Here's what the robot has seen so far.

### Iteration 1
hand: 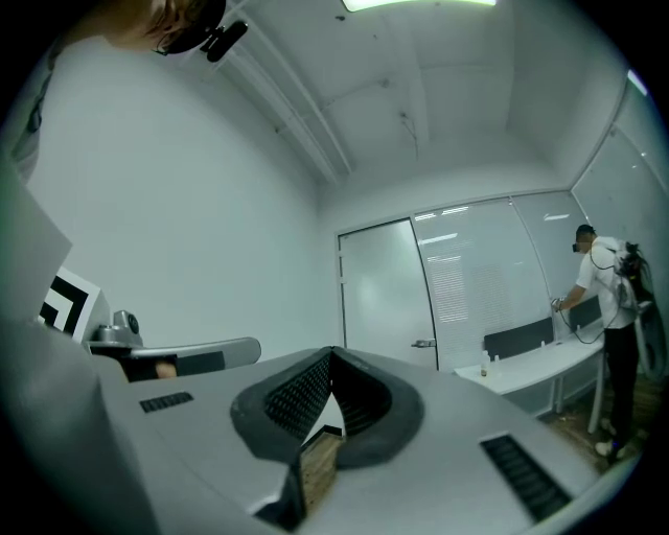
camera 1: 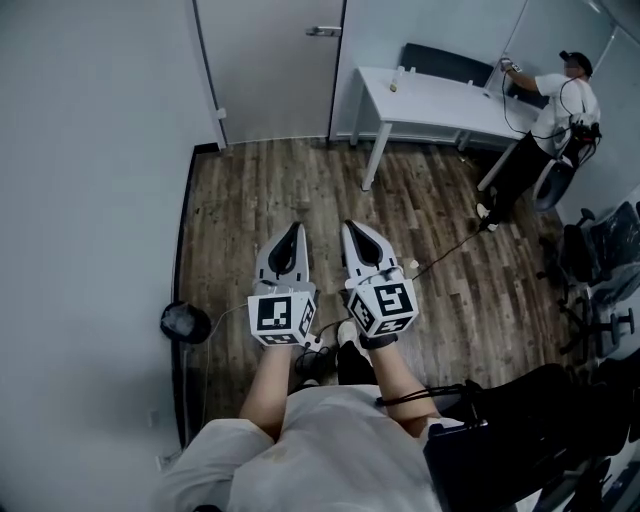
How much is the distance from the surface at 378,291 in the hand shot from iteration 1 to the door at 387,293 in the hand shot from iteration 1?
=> 0.09 meters

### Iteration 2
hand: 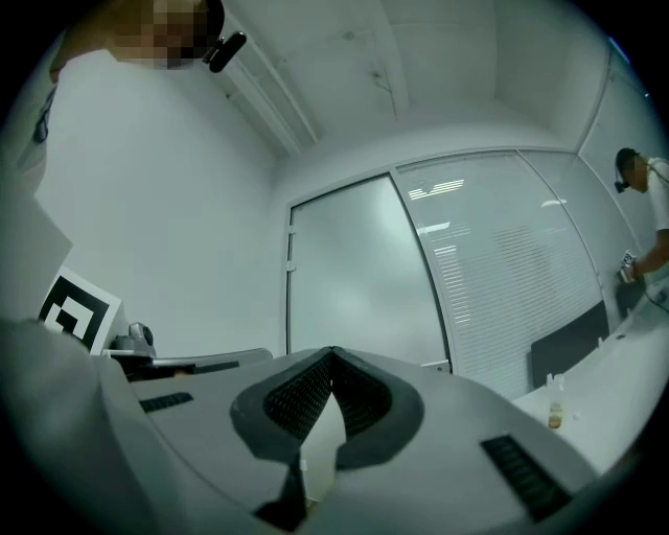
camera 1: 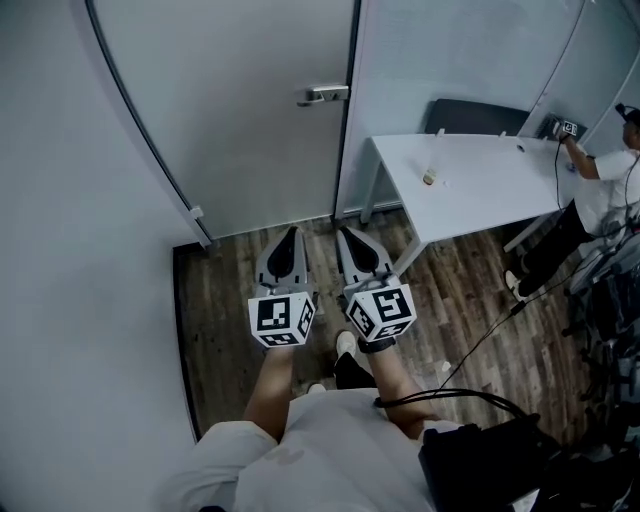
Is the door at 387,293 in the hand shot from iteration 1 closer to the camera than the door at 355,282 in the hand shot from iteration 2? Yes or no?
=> no
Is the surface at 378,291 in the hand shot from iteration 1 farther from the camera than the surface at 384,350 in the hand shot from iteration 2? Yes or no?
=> yes
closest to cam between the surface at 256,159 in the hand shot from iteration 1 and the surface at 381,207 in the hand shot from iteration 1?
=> the surface at 256,159 in the hand shot from iteration 1
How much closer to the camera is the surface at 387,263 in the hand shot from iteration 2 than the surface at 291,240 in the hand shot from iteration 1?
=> 0.68 meters
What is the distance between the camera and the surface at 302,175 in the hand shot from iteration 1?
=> 2.07 meters
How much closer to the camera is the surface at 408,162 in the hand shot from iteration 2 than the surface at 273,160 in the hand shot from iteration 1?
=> 0.45 meters
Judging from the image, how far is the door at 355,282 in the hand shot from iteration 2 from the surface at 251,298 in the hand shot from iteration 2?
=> 0.78 meters
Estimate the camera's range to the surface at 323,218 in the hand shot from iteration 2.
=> 1.21 meters
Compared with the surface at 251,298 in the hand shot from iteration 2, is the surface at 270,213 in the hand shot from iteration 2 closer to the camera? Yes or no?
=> no
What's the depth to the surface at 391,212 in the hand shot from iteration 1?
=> 1.78 meters
